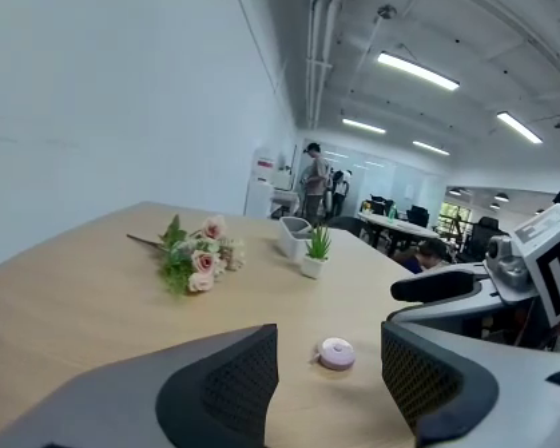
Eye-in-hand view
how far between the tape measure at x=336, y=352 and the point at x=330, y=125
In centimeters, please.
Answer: Approximately 538.2 centimeters.
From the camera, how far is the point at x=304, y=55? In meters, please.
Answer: Approximately 2.846 meters.
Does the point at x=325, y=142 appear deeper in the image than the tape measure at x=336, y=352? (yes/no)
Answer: Yes.
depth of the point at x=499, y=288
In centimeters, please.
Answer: Approximately 9.9 centimeters.
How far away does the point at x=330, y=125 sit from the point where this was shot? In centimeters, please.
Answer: Approximately 472.8 centimeters.
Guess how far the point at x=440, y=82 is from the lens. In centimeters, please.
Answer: Approximately 187.6 centimeters.
